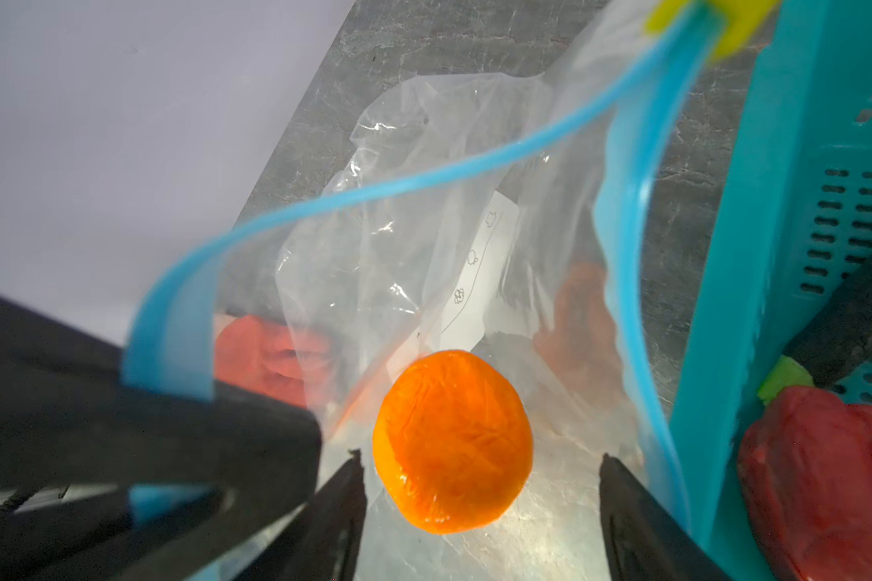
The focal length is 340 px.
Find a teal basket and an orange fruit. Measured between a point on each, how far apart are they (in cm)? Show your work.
Teal basket: at (846, 156), depth ≈ 18.6 cm
Orange fruit: at (451, 437), depth ≈ 11.4 cm
Offset across the image ≈ 23.9 cm
Depth offset = 18.6 - 11.4 = 7.2 cm
Total distance = sqrt(offset across the image^2 + depth offset^2) = sqrt(23.9^2 + 7.2^2) = 25.0 cm
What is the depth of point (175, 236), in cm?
46.0
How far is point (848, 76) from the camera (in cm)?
15.6
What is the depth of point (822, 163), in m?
0.189
